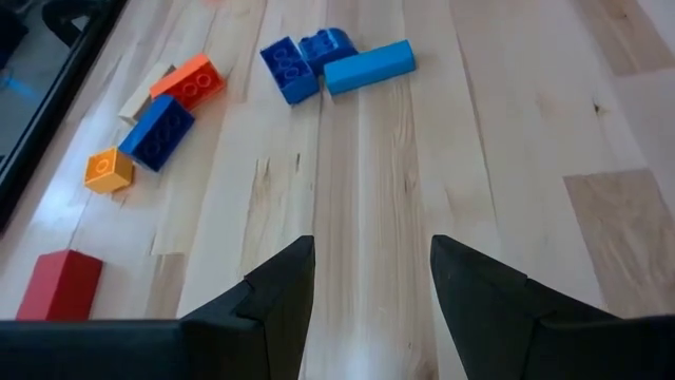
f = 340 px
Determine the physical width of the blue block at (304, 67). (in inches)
about 1.3 inches

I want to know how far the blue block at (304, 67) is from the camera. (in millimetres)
about 305 millimetres

